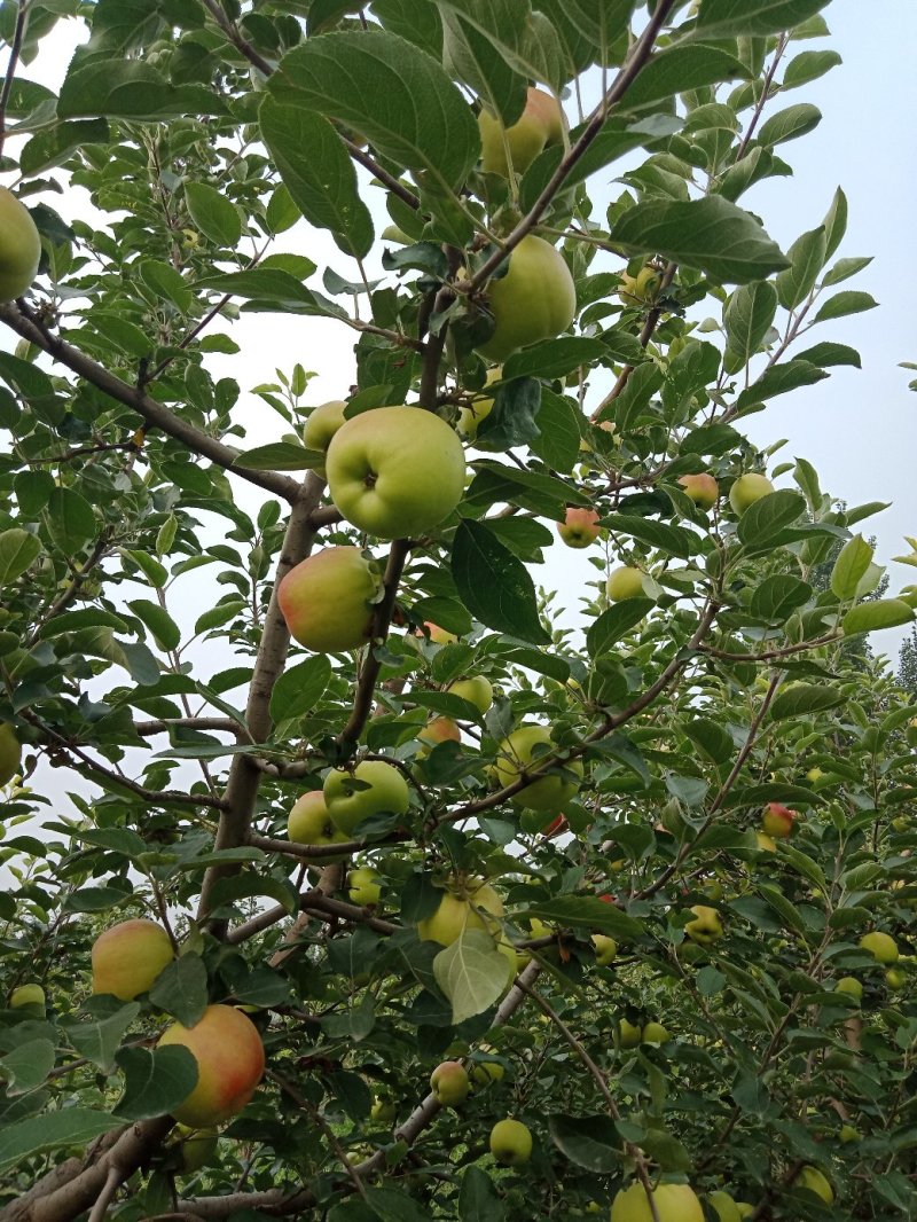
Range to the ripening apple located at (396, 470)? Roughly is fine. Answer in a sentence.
The depth is 58cm.

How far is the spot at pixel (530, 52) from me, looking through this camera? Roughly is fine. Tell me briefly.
Maybe 52cm.

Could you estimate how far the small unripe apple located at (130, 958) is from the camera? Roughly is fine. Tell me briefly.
Maybe 77cm.

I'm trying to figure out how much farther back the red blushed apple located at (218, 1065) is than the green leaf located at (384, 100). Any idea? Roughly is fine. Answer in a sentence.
The red blushed apple located at (218, 1065) sits 20cm further back.

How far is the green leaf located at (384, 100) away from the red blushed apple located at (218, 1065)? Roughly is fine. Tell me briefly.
approx 55cm

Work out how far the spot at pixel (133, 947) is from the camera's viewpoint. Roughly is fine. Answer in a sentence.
The camera is 78cm from the spot at pixel (133, 947).

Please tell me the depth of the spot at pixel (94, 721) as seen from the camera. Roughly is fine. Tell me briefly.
About 81cm.

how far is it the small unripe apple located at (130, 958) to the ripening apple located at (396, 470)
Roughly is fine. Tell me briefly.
About 40cm, straight-line.

